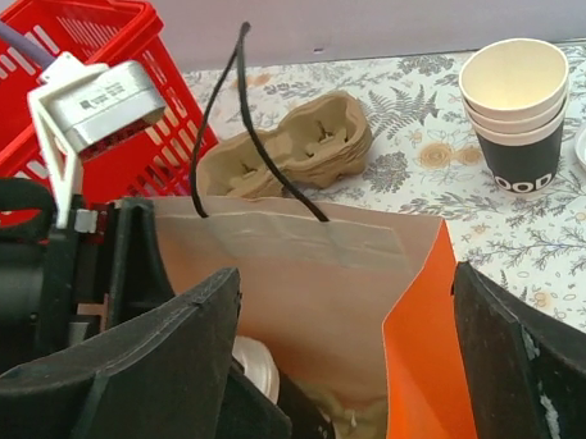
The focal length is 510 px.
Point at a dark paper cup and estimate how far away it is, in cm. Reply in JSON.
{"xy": [522, 159], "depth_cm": 45.4}
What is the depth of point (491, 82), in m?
0.439
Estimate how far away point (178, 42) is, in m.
0.874
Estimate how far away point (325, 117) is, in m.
0.612
